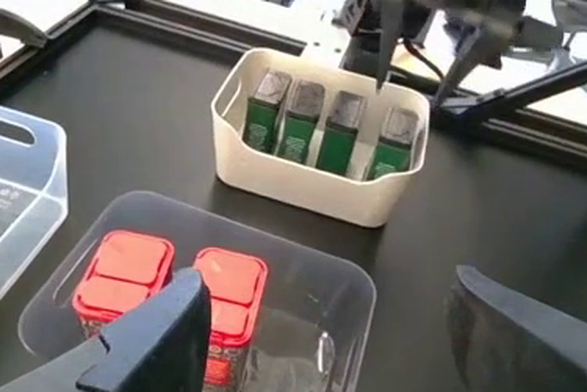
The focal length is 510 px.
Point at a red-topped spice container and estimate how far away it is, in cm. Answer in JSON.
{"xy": [127, 273], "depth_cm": 31.5}
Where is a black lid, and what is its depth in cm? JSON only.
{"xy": [349, 102], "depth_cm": 48.4}
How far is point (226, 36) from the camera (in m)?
0.699
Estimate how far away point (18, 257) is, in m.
0.388
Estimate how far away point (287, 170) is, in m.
0.463
